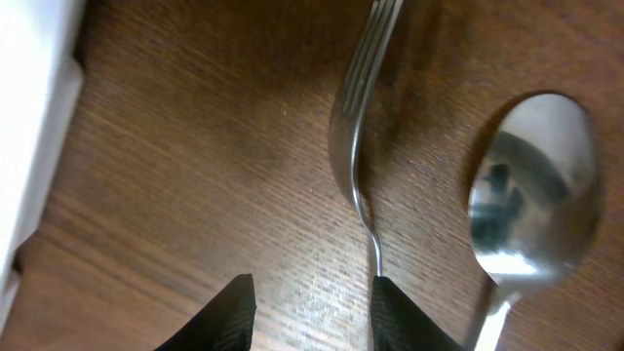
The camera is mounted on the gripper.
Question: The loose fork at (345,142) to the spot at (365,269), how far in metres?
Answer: Roughly 0.055 metres in a straight line.

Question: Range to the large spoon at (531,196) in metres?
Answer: About 0.113 metres.

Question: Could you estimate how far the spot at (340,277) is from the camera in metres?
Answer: Around 0.132 metres.

